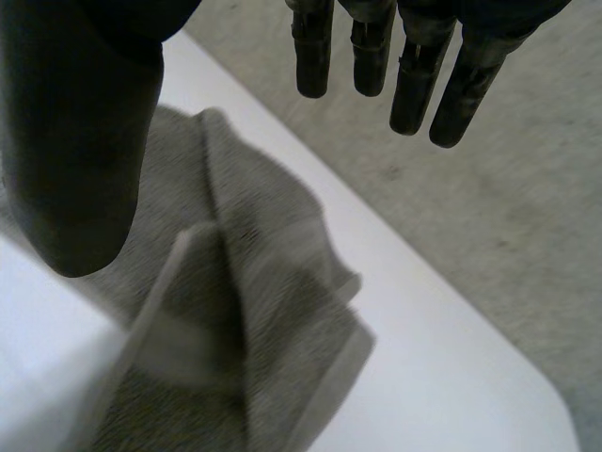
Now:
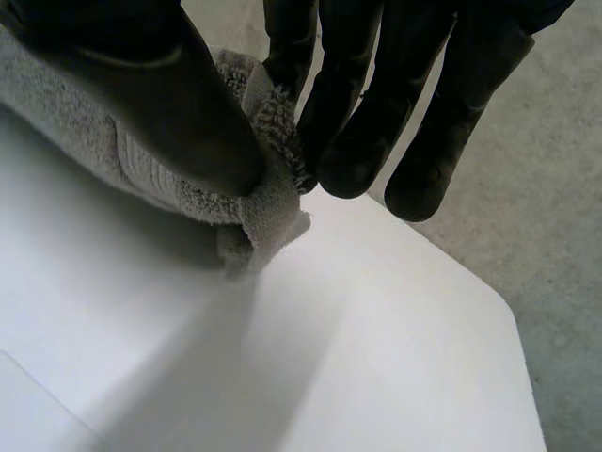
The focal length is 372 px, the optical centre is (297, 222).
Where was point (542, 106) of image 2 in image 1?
[590, 341]
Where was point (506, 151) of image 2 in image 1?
[558, 379]
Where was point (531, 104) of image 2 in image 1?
[579, 338]
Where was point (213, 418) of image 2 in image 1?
out of view
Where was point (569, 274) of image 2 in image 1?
out of view
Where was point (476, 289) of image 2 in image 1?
out of view
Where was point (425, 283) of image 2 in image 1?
out of view
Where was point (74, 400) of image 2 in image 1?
out of view
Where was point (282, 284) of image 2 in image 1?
out of view
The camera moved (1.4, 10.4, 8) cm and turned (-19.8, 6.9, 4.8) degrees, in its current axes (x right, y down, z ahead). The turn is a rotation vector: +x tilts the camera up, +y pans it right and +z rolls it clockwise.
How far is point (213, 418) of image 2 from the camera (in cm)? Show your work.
Same point in image 1: out of view, so can't triangulate
Depth: about 22.1 cm
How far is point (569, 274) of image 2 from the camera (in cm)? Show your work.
Same point in image 1: out of view, so can't triangulate
Depth: about 57.2 cm
